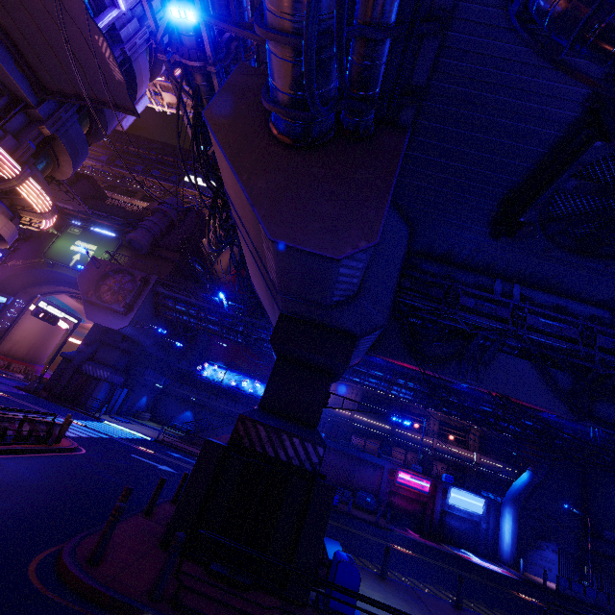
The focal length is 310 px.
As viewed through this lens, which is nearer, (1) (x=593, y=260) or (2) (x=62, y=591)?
(2) (x=62, y=591)

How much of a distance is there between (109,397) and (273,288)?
2740 centimetres

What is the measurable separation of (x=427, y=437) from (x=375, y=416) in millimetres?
6375

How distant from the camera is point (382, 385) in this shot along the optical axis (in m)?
29.4

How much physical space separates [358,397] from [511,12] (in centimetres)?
3735

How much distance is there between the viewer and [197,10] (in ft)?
31.1

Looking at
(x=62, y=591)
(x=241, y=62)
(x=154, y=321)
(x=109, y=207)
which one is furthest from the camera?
(x=109, y=207)

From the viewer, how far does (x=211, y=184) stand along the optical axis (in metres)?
16.3

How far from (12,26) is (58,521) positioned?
1559cm

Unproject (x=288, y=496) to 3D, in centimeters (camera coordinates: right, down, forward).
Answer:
(-52, 527, 859)

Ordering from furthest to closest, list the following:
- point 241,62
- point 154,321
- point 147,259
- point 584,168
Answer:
point 147,259 > point 154,321 > point 241,62 > point 584,168

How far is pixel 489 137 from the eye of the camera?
28.8 feet

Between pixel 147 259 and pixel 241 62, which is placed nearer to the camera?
pixel 241 62

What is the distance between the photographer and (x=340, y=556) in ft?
26.8

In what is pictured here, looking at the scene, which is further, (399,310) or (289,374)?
(399,310)

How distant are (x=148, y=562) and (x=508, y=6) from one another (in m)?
14.2

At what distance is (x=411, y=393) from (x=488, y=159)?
2391 centimetres

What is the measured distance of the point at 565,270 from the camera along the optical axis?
12.2 meters

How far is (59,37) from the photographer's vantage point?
10.3 metres

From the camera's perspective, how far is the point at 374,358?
28188mm

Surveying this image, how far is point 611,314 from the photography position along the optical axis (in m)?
13.3

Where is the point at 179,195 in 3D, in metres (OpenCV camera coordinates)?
(-25.36, -22.13, 60.78)

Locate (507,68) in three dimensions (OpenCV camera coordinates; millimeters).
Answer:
(4759, -5673, 7305)
